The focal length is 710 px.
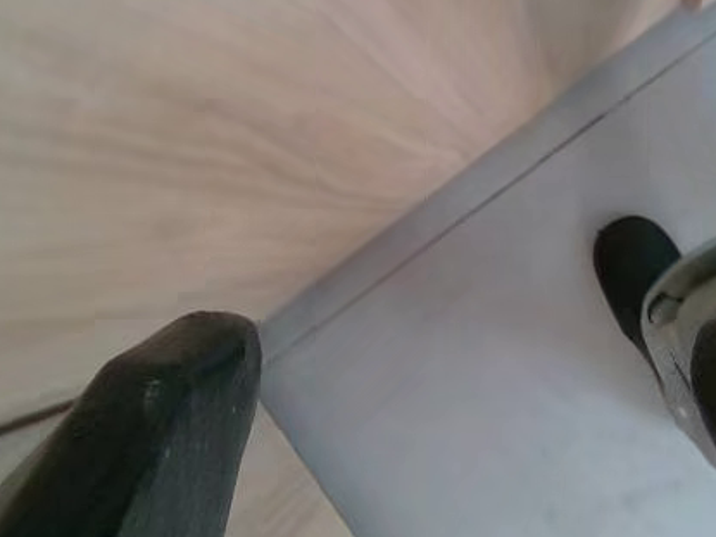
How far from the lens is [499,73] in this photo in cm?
39.5

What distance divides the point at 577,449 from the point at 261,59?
514mm

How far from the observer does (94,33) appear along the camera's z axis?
0.163 meters

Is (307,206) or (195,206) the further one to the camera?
(307,206)

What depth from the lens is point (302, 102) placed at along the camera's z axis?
10.35 inches

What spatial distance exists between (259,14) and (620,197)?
1.522 ft

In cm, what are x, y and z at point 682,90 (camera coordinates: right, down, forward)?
(27.2, -15.0, 56.6)

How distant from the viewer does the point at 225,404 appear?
0.285ft

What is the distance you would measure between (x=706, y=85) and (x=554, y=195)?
15.5 centimetres

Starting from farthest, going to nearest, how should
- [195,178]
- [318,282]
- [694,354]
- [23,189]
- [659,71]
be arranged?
[318,282]
[659,71]
[195,178]
[23,189]
[694,354]

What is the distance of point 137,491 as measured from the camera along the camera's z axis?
0.203 ft

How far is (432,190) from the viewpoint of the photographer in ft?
1.948

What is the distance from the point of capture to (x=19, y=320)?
28.7 centimetres

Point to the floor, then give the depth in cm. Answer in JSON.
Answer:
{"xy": [563, 398], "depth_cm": 61.6}

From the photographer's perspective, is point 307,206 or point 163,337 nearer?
point 163,337

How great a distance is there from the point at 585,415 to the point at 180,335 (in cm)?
58.4

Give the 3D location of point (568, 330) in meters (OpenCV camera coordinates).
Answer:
(0.187, 0.055, 0.608)

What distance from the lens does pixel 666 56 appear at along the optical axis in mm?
567
